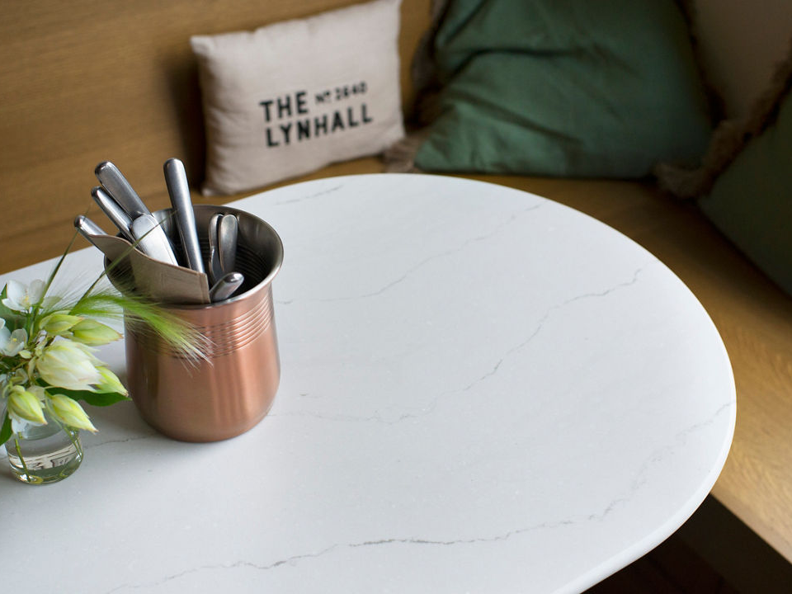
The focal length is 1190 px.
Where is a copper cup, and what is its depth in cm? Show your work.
Position in the image: (228, 348)
Edges: (181, 439), (260, 219)
Size in the image = sqrt((260 - 181)^2 + (439 - 219)^2) = 234 px
True size ≈ 16.6 cm
Distance = focal length * true size / size in the image = 1190 * 16.6 / 234 = 84.4 cm
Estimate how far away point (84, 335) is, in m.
0.792
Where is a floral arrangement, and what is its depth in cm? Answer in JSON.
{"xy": [36, 346], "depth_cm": 78.3}
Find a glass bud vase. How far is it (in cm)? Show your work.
Position in the image: (44, 452)
Edges: (8, 459), (81, 445)
Size in the image = sqrt((81 - 8)^2 + (459 - 445)^2) = 74 px
True size ≈ 5.3 cm
Distance = focal length * true size / size in the image = 1190 * 5.3 / 74 = 85.2 cm
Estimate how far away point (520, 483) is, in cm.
86.5
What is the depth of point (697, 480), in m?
0.866
